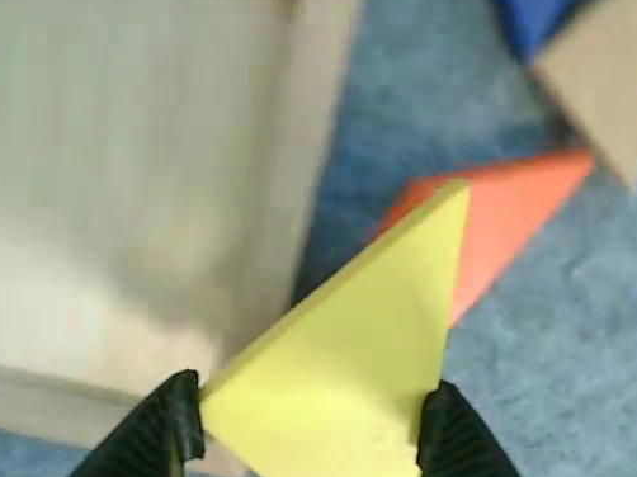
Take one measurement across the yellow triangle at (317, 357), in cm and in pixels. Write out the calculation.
Physical size ≈ 3.6 cm
Opposite edges: (253, 344), (437, 383)
Size in pixels = sqrt((437 - 253)^2 + (383 - 344)^2) = 188 px
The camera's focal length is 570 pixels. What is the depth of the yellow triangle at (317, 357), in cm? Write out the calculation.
Distance = focal length * physical size / size in pixels = 570 * 3.6 / 188 = 10.9 cm
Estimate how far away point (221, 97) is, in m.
0.114
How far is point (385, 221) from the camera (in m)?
0.125
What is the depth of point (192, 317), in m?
0.133
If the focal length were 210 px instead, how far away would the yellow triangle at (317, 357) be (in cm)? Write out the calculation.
Distance = focal length * physical size / size in pixels = 210 * 3.6 / 188 = 4.0 cm
